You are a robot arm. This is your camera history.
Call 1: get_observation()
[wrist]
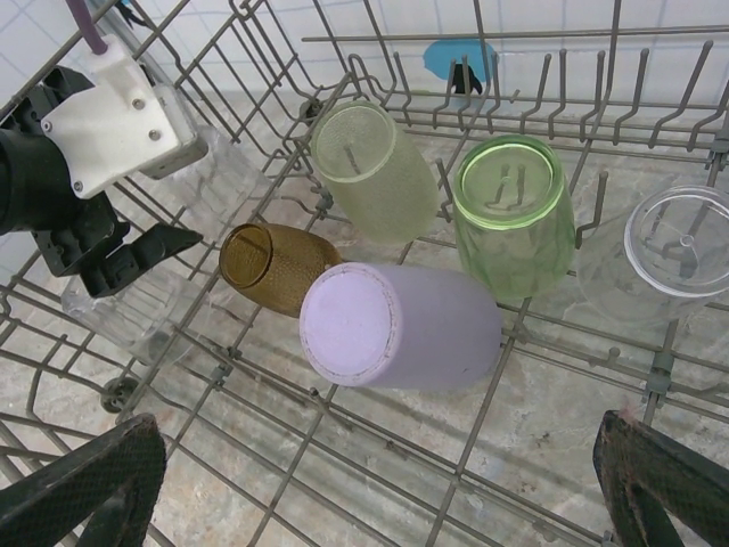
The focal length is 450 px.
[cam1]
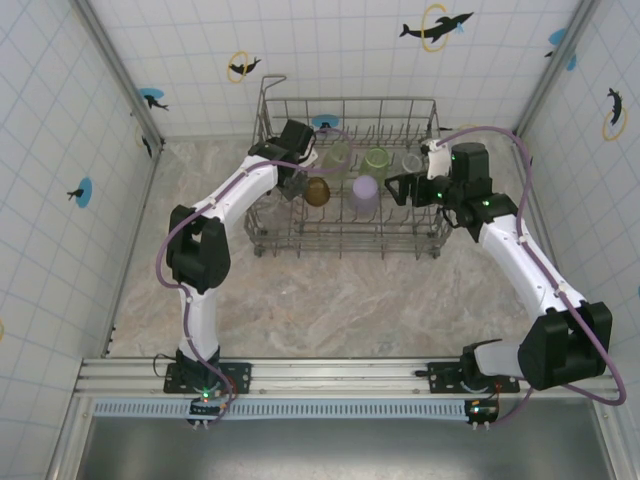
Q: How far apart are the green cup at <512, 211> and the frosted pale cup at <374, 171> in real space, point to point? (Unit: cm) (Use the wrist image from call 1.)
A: The green cup at <512, 211> and the frosted pale cup at <374, 171> sit about 9.0 cm from each other.
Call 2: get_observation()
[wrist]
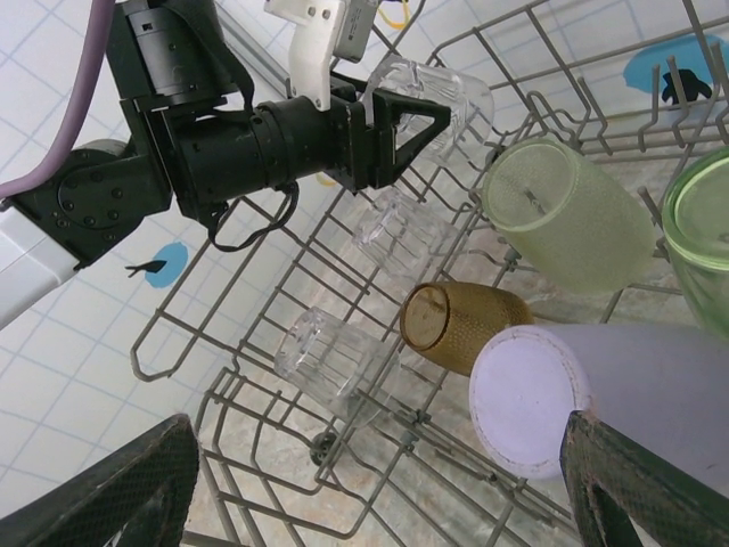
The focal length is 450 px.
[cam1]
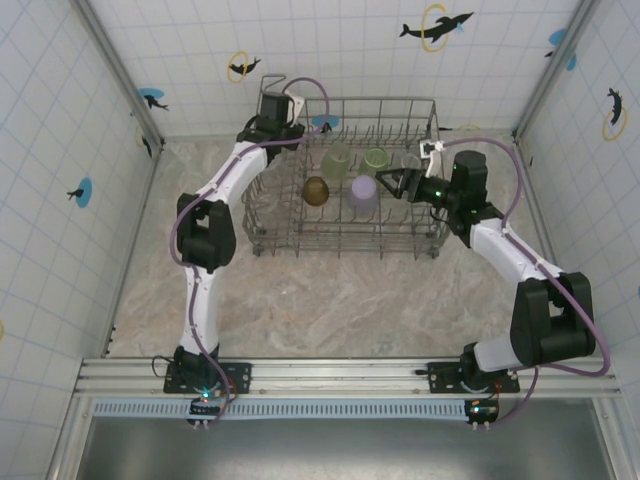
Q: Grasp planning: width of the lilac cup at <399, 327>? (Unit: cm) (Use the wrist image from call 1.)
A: The estimated width of the lilac cup at <399, 327> is 6.2 cm.
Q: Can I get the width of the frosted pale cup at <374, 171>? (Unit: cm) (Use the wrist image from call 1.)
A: Width-wise, the frosted pale cup at <374, 171> comes in at 6.7 cm.
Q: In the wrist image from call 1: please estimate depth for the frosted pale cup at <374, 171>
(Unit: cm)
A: Along the camera's viewing axis, the frosted pale cup at <374, 171> is 28.6 cm out.
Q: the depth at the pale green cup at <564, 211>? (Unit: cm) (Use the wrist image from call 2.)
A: The photo places the pale green cup at <564, 211> at a depth of 24.1 cm.
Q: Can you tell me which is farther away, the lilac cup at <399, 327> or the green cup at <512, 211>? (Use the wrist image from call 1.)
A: Depth comparison of the lilac cup at <399, 327> and the green cup at <512, 211>: the farther is the green cup.
